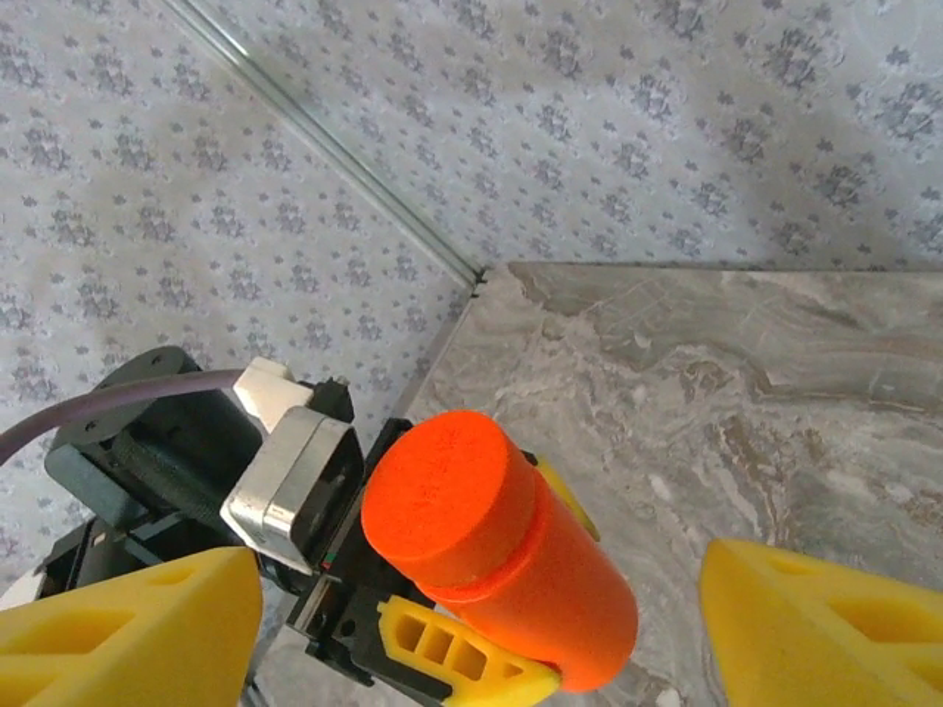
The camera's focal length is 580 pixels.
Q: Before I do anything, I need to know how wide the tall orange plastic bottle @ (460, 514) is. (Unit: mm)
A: Roughly 45 millimeters.
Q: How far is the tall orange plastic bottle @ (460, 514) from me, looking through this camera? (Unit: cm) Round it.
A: 15 centimeters from the camera.
